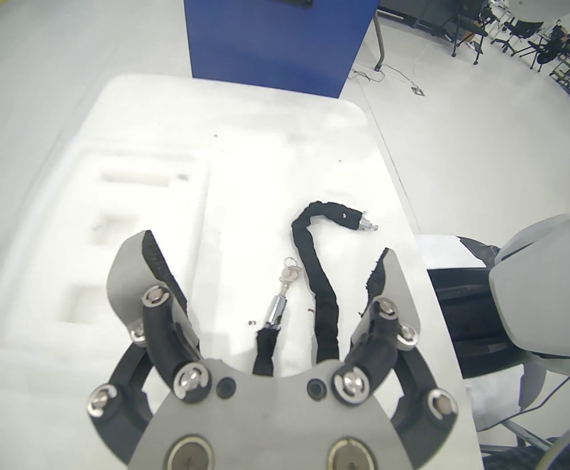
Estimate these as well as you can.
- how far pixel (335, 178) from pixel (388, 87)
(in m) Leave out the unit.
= 2.250
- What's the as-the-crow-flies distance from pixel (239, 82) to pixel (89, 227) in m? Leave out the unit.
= 0.524
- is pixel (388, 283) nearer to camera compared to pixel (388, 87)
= yep
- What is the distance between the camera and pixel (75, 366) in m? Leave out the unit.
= 0.187
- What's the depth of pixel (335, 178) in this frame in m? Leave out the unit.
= 0.411
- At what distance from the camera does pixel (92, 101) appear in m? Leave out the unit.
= 1.221
